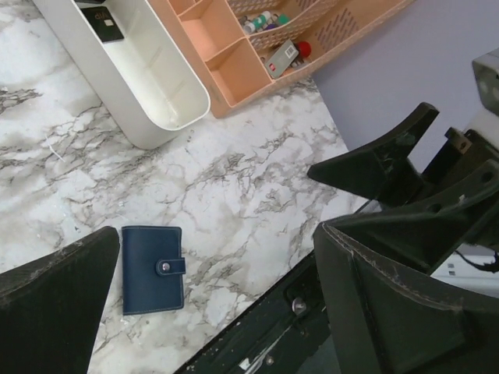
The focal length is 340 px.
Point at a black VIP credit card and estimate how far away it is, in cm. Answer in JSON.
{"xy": [98, 15], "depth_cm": 47.6}
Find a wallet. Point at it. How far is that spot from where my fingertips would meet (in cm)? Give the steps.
Where the fingertips would meet: at (217, 234), depth ≈ 14.9 cm
Wallet: at (153, 262), depth ≈ 41.3 cm
Ahead = object depth - fingertip depth = 41.3 - 14.9 = 26.4 cm
Right of the fingertips ≈ -9.1 cm
Down from the fingertips ≈ 6.9 cm
Total distance = sqrt(ahead^2 + right^2 + down^2) = sqrt(26.4^2 + (-9.1)^2 + 6.9^2) = 28.8 cm
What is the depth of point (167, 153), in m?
0.487
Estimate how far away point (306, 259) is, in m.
0.596
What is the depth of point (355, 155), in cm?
31.2
